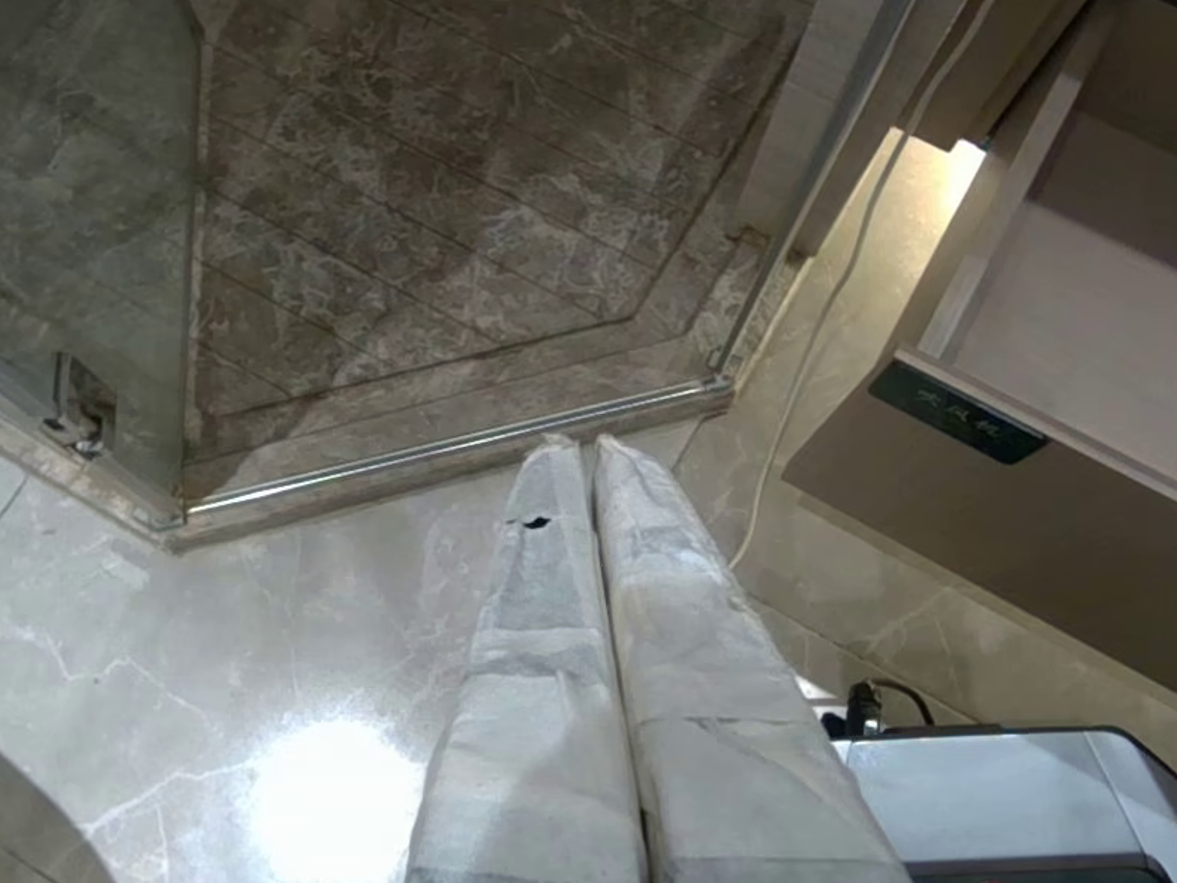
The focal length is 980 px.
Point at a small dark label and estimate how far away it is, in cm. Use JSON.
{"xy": [903, 389], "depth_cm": 58.0}
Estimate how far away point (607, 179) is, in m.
1.076
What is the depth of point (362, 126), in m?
1.093
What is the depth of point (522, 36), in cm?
112.3
